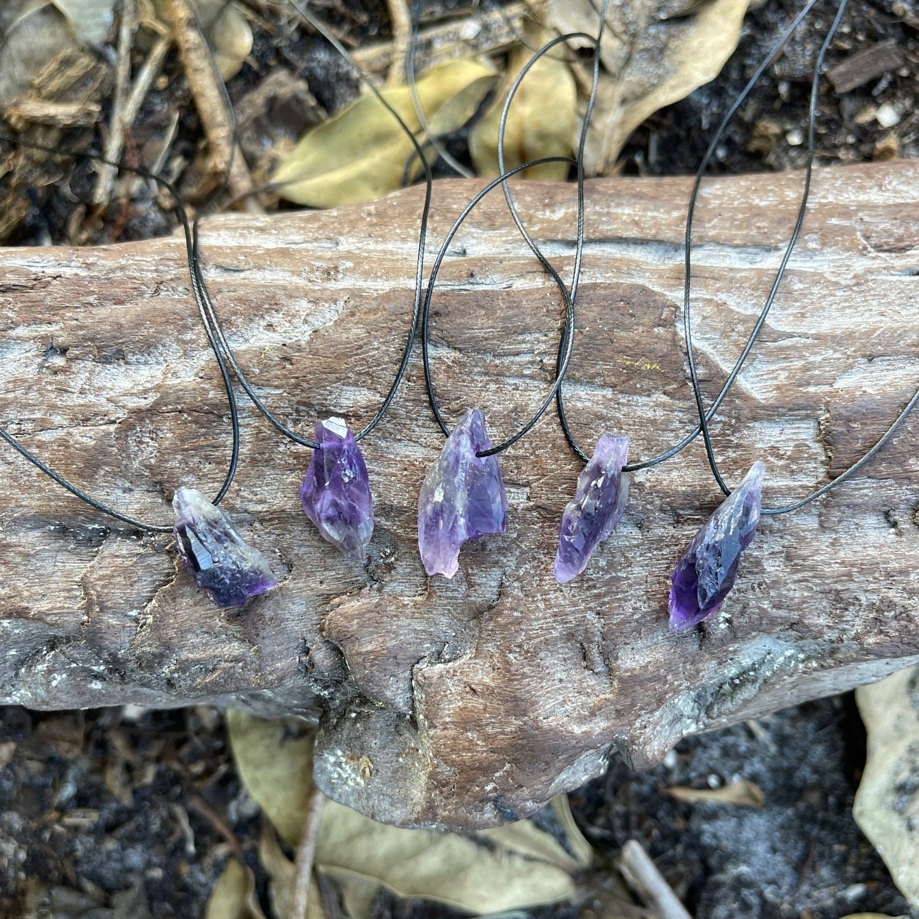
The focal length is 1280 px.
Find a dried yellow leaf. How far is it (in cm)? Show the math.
Pixel: (378, 138)
Edge pixels: (282, 196), (490, 68)
Size in pixels = √((490 - 282)² + (196 - 68)²) = 244 px
Real size ≈ 6.4 cm
Distance from the camera = focal length × real size / size in pixels = 1280 × 6.4 / 244 = 33.6 cm
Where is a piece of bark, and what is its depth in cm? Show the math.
Pixel: (865, 66)
Edge pixels: (830, 82), (900, 49)
Size in pixels = √((900 - 830)² + (82 - 49)²) = 77 px
Real size ≈ 2.0 cm
Distance from the camera = focal length × real size / size in pixels = 1280 × 2.0 / 77 = 33.2 cm
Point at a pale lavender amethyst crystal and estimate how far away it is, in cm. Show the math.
Pixel: (716, 554)
Edge pixels: (675, 629), (764, 466)
Size in pixels = √((764 - 675)² + (629 - 466)²) = 186 px
Real size ≈ 3.9 cm
Distance from the camera = focal length × real size / size in pixels = 1280 × 3.9 / 186 = 26.8 cm
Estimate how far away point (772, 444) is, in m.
0.281
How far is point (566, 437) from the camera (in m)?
0.280
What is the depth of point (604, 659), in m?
0.272
